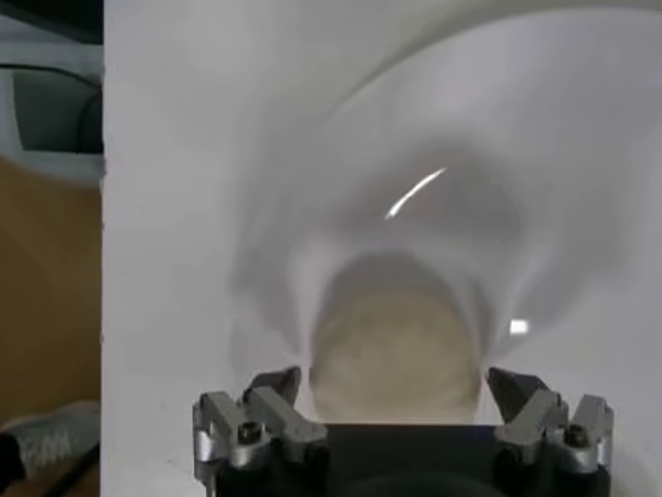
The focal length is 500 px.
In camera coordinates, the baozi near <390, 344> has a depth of 20.0 centimetres.
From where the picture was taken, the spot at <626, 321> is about 22.3 centimetres away.
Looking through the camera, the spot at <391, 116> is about 21.7 centimetres away.
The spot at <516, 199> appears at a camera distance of 22.6 centimetres.
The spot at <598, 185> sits 21.9 centimetres from the camera.
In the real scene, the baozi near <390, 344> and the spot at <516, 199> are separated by 9.1 centimetres, point to point.
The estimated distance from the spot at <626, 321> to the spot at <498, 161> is 9.7 centimetres.
